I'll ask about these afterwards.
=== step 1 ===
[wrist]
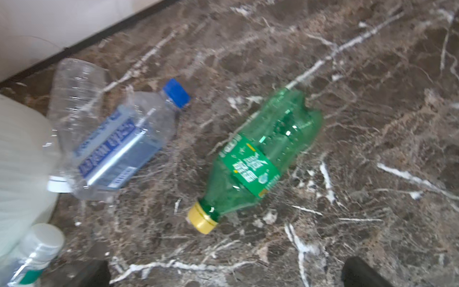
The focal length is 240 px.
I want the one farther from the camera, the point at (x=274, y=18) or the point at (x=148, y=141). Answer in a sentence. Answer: Comparing the point at (x=274, y=18) with the point at (x=148, y=141), the object at greater depth is the point at (x=274, y=18).
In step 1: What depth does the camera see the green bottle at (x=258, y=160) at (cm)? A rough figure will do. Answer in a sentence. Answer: Measured from the camera, the green bottle at (x=258, y=160) is 22 centimeters away.
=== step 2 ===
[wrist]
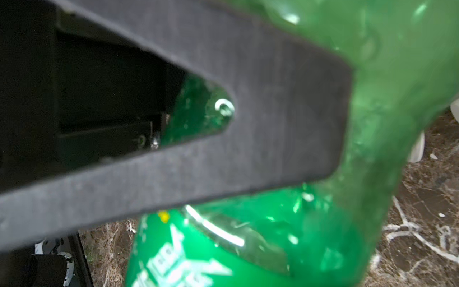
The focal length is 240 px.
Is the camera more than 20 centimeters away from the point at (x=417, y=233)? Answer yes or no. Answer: Yes
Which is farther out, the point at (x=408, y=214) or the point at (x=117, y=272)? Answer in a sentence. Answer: Of the point at (x=408, y=214) and the point at (x=117, y=272), the camera is farther from the point at (x=117, y=272).
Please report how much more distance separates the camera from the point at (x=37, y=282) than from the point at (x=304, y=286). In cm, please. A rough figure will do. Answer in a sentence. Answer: The additional distance from the camera to the point at (x=37, y=282), beyond the point at (x=304, y=286), is 34 centimeters.
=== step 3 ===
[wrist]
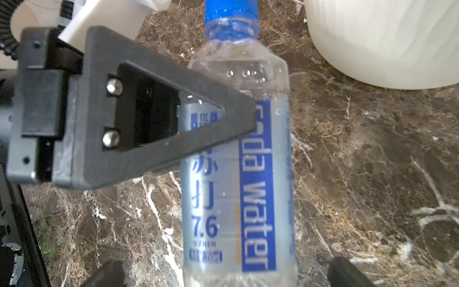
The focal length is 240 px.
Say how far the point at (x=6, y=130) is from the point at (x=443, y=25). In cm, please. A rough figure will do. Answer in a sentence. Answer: The distance separating the point at (x=6, y=130) and the point at (x=443, y=25) is roughly 27 centimeters.
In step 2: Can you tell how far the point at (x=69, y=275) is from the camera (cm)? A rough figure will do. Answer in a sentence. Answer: The point at (x=69, y=275) has a depth from the camera of 43 centimeters.
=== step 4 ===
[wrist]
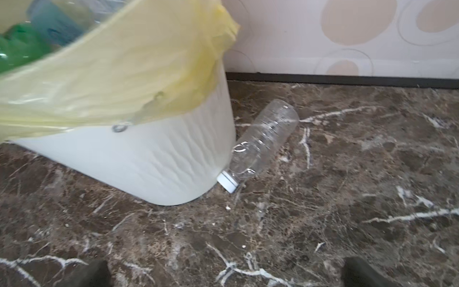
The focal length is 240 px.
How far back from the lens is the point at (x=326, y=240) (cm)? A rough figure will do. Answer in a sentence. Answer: Seen from the camera, the point at (x=326, y=240) lies at a depth of 33 centimeters.
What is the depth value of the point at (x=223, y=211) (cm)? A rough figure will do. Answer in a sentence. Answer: The photo places the point at (x=223, y=211) at a depth of 38 centimeters.
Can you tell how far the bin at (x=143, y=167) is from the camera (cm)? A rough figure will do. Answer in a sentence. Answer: The camera is separated from the bin at (x=143, y=167) by 26 centimeters.
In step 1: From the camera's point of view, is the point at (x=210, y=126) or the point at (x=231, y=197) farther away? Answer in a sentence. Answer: Between the point at (x=231, y=197) and the point at (x=210, y=126), the more distant from the lens is the point at (x=210, y=126).
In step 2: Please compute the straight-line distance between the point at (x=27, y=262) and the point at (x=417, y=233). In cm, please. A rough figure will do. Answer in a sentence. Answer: The 3D distance between the point at (x=27, y=262) and the point at (x=417, y=233) comes to 53 centimeters.
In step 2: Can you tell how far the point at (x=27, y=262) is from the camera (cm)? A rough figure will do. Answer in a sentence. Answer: Measured from the camera, the point at (x=27, y=262) is 38 centimeters away.
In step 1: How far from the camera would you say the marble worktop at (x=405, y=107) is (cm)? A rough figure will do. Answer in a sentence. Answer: The photo places the marble worktop at (x=405, y=107) at a depth of 26 centimeters.
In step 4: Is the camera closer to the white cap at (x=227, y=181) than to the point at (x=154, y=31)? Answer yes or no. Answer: No
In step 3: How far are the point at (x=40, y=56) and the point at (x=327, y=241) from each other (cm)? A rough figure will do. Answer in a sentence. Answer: As the crow flies, the point at (x=40, y=56) to the point at (x=327, y=241) is 25 centimeters.
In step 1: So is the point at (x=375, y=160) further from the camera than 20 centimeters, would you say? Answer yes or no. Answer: Yes
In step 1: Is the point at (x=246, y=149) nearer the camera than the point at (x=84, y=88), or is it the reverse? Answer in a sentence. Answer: Between the point at (x=84, y=88) and the point at (x=246, y=149), the nearer to the camera turns out to be the point at (x=246, y=149).
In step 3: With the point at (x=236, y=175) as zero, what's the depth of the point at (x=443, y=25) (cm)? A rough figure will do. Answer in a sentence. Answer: The depth of the point at (x=443, y=25) exceeds that of the point at (x=236, y=175) by 5 centimeters.
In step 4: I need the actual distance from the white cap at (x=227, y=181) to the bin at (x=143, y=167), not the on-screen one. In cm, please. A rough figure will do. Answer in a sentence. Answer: In the real scene, the white cap at (x=227, y=181) and the bin at (x=143, y=167) are separated by 15 centimeters, point to point.
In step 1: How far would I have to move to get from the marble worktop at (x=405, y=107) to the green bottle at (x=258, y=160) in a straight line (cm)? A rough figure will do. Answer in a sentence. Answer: The direct distance between the marble worktop at (x=405, y=107) and the green bottle at (x=258, y=160) works out to 17 centimeters.
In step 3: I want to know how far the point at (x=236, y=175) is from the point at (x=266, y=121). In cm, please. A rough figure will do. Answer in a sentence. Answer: The straight-line distance between the point at (x=236, y=175) and the point at (x=266, y=121) is 3 centimeters.
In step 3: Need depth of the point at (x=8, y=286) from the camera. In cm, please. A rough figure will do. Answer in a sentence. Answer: The point at (x=8, y=286) is at a depth of 34 centimeters.
